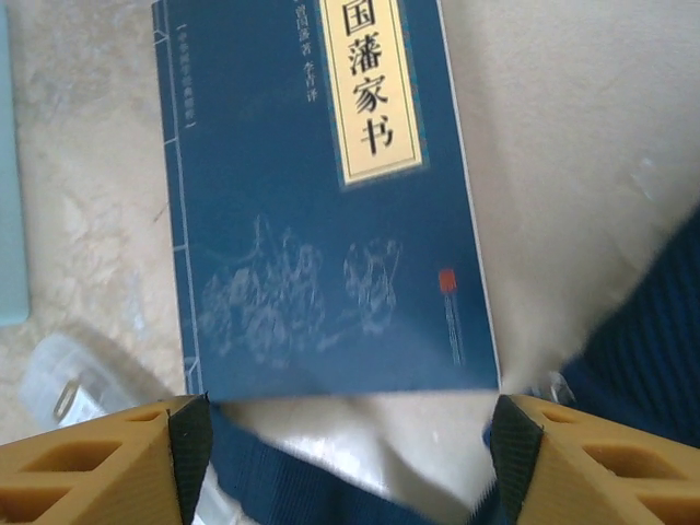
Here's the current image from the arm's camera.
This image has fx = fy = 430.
<question>Along the viewing direction, how far away is the spot at pixel <430, 242>? (in cm)</question>
<answer>about 14.5 cm</answer>
<question>i need the depth for the spot at pixel <395, 259>
(in cm)</question>
<answer>about 15.0 cm</answer>
<question>From the camera's point of view, is the spot at pixel <633, 365> or the navy strap at pixel <283, 481> farther away?</question>
<answer>the navy strap at pixel <283, 481></answer>
<question>Can you estimate how far the spot at pixel <166, 95> is from the navy strap at pixel <283, 481>? (in cm)</question>
<answer>about 17.0 cm</answer>
